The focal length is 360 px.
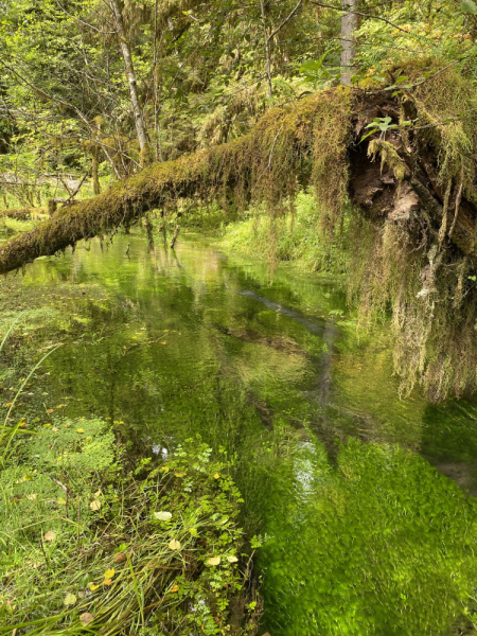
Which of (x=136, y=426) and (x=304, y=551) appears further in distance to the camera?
(x=136, y=426)

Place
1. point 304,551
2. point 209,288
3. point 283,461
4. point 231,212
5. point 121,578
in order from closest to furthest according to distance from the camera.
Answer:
point 121,578 → point 304,551 → point 283,461 → point 231,212 → point 209,288

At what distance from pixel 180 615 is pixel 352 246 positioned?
291 cm

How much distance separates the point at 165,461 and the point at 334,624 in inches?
55.3

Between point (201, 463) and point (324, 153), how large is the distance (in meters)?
2.44

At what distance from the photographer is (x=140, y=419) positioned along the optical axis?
3129mm

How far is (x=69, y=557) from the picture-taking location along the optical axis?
6.00 ft

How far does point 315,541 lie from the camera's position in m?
2.08

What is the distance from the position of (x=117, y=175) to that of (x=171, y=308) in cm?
222

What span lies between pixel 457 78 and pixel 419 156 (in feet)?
1.54

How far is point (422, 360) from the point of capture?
284cm

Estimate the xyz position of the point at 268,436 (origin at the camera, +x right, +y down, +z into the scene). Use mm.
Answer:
(254, 992, 3002)

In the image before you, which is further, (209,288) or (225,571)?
(209,288)

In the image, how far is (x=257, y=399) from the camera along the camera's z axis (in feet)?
11.6

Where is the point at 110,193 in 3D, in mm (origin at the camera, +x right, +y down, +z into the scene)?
(-1349, -1315, 3777)

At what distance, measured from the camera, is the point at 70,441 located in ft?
9.03

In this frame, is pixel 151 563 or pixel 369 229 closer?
pixel 151 563

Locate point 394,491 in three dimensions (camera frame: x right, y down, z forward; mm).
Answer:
(1063, 1178, 2432)

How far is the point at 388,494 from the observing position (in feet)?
7.89

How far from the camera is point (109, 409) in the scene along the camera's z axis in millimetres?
3252

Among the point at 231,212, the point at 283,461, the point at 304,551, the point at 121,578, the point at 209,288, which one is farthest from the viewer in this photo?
the point at 209,288

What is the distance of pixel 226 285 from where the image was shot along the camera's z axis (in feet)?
24.8

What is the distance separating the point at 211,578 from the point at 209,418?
4.81 ft
